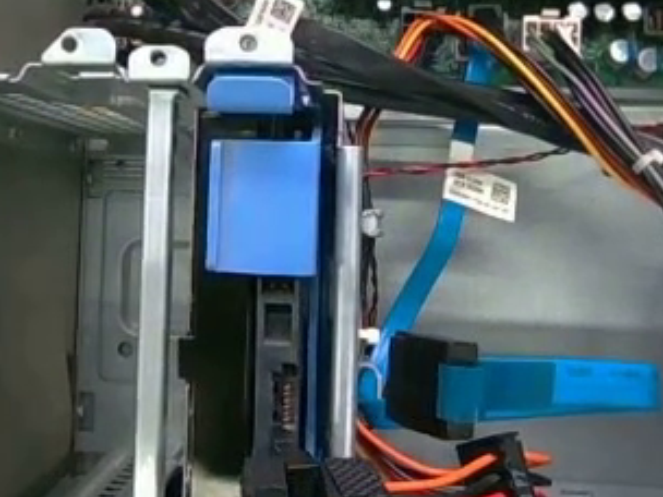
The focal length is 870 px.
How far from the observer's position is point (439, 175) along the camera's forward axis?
0.32 meters

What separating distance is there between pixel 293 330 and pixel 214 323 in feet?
0.05

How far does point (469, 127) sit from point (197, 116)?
0.391ft

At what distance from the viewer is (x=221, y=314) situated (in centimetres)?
17.4

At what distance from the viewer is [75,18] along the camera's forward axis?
0.29 m

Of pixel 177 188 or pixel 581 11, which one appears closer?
pixel 177 188

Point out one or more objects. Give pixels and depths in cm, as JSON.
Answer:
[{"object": "disk", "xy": [264, 212], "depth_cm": 16.8}, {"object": "drive cage", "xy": [131, 101], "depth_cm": 18.6}]

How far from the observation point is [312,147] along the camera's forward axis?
0.553 feet

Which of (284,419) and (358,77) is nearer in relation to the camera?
(284,419)

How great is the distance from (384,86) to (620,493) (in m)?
0.18

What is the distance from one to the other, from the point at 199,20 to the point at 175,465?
13.3 cm

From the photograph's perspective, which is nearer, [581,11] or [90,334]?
[581,11]

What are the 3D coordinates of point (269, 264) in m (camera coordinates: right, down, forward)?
(-0.012, 0.003, 0.169)

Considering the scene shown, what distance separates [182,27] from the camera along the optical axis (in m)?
0.26

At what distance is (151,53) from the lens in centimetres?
16.7

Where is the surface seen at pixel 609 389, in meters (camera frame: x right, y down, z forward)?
(0.061, 0.031, 0.200)

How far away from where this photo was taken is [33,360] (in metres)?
0.27

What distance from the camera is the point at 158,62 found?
168 mm
